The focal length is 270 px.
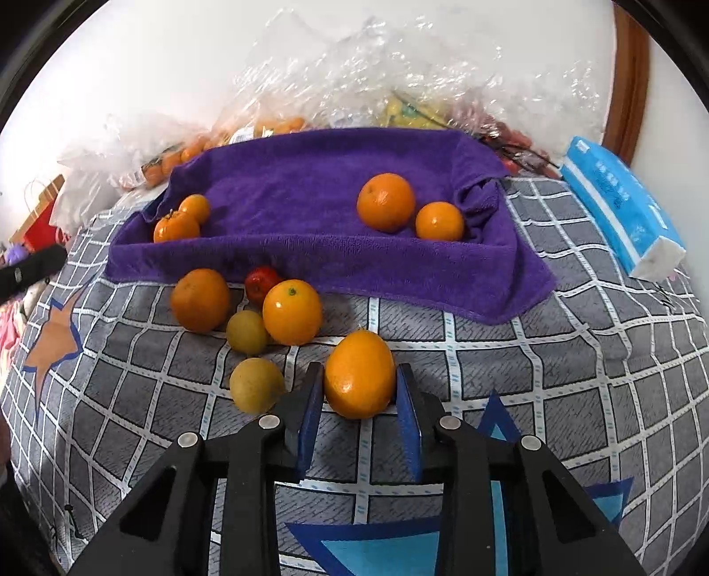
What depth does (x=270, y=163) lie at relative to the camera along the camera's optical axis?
0.946 feet

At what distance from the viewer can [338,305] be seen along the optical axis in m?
0.159

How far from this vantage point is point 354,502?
9.4cm

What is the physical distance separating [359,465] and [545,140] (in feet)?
1.421

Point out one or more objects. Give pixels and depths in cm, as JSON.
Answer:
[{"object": "larger orange", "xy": [387, 202], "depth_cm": 17.3}, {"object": "purple towel", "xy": [310, 186], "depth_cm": 24.7}, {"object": "grey checked quilt", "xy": [576, 377], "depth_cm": 10.5}]

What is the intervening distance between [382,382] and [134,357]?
0.173 metres

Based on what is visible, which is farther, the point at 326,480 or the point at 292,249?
the point at 292,249

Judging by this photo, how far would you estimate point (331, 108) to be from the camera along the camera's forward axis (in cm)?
28.3

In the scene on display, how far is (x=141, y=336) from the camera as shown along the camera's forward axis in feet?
0.503

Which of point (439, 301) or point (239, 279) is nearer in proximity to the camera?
point (439, 301)

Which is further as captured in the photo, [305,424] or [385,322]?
[385,322]

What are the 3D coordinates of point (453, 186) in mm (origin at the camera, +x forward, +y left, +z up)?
(199, -76, 93)

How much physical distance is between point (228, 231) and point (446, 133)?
0.804ft

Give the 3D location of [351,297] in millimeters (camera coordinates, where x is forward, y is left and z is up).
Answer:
(161, 5, 2)

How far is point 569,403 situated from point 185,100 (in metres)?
0.662

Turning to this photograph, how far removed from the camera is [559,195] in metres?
0.206

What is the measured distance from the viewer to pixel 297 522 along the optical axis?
3.38 inches

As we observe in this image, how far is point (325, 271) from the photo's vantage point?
155 mm
